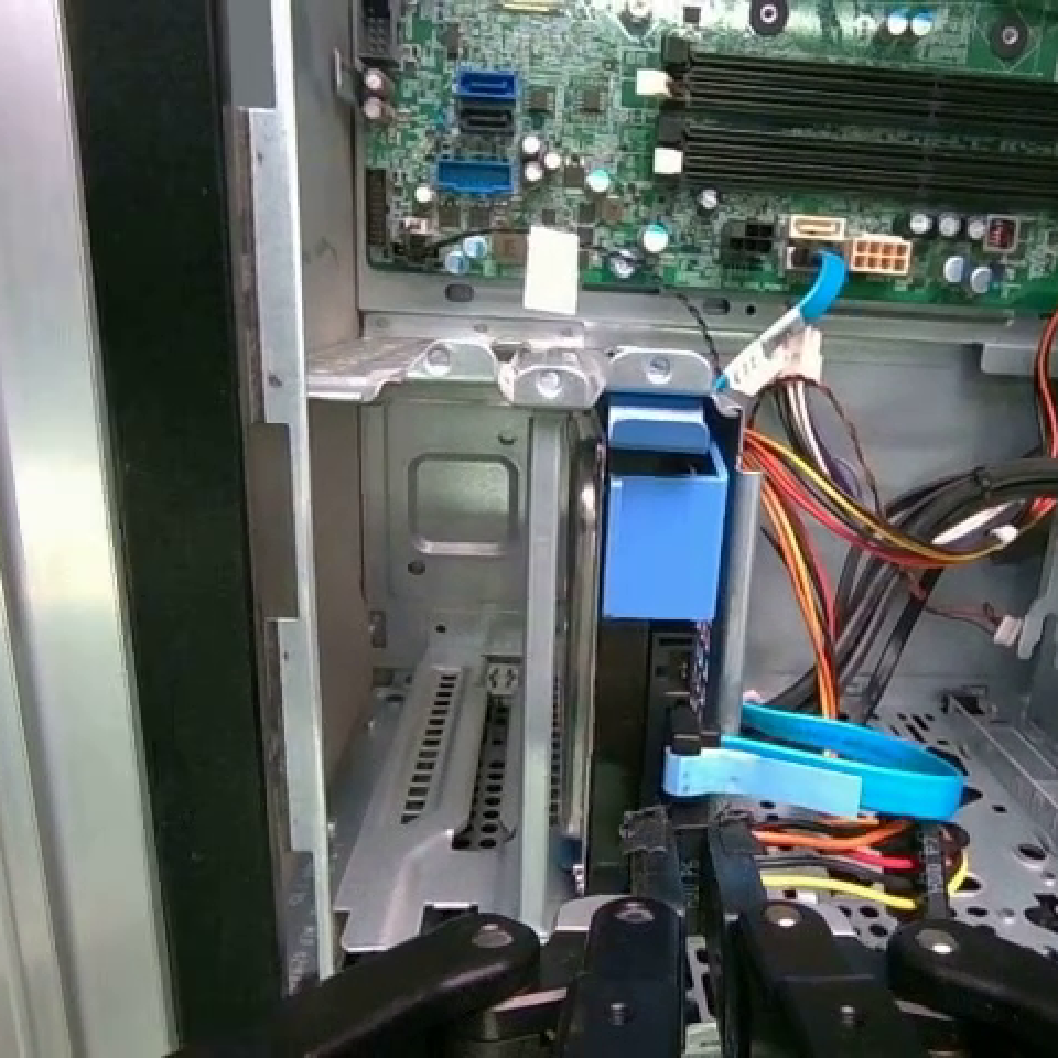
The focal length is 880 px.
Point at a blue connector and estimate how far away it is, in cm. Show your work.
Location: (459, 175)
Edges: (435, 177), (514, 177)
Size in the image = 514 - 435 = 79 px
Real size ≈ 2.4 cm
Distance from the camera = focal length · real size / size in the image = 880 · 2.4 / 79 = 26.7 cm
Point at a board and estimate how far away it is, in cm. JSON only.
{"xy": [571, 54], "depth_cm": 26.0}
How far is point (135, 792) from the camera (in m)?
0.140
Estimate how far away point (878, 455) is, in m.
0.315
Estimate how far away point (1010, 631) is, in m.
0.330
